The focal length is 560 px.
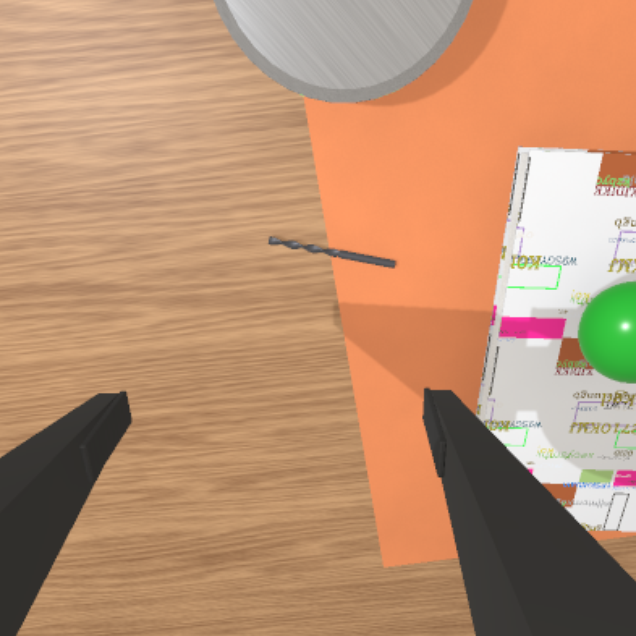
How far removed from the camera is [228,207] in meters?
0.240

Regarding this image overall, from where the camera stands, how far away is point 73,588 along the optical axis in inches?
12.64

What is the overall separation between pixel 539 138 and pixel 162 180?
15.1 centimetres

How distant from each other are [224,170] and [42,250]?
8.6 cm

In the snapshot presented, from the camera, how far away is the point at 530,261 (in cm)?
22.6

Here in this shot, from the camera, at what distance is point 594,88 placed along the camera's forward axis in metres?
0.216

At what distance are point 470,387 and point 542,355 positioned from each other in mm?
39

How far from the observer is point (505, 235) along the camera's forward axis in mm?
237

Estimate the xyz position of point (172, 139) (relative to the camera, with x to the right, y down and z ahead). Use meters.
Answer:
(-0.057, -0.069, 0.231)

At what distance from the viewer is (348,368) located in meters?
0.265

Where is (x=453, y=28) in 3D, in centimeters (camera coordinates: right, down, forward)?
(4.3, -9.0, 18.2)

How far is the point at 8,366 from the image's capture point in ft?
0.887

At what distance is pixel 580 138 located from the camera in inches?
8.78

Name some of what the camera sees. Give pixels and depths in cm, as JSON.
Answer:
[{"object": "ball", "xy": [635, 332], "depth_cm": 19.6}]
